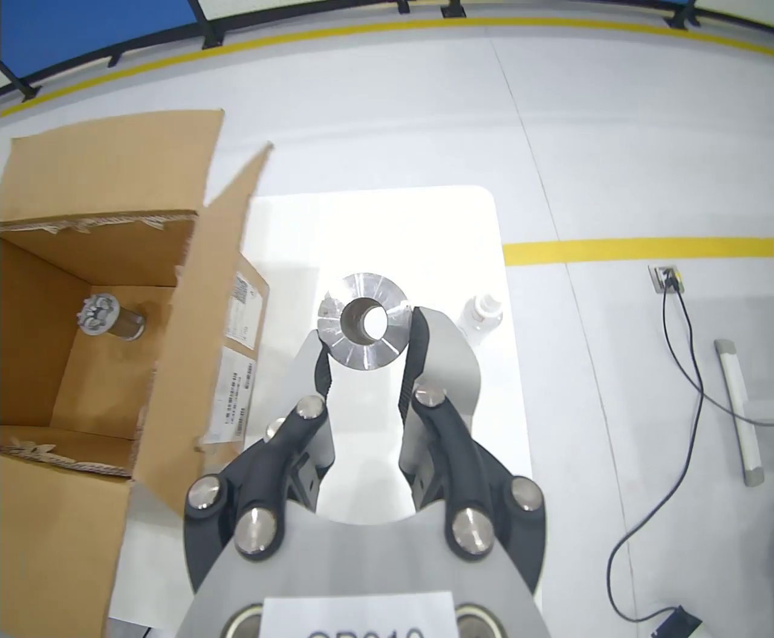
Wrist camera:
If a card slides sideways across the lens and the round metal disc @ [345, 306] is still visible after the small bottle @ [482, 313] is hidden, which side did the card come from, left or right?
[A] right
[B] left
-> A
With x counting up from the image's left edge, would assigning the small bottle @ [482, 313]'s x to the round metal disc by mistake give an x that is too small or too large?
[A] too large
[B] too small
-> A
